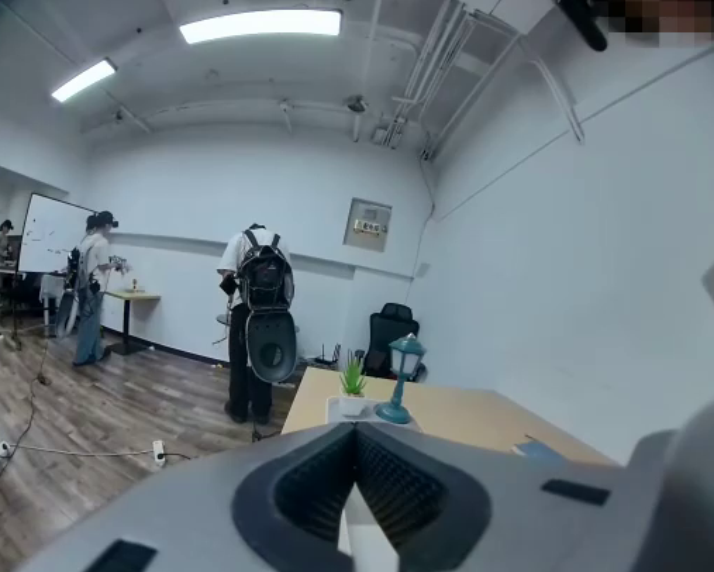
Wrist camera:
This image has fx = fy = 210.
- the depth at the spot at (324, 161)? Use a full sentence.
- The distance between the lens and the spot at (324, 161) is 2.34 m.
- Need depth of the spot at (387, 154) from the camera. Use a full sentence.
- Looking through the camera, the spot at (387, 154) is about 2.42 m away.
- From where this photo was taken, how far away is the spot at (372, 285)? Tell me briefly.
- The depth of the spot at (372, 285) is 2.33 m.
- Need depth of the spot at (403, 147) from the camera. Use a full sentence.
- The photo places the spot at (403, 147) at a depth of 2.43 m.
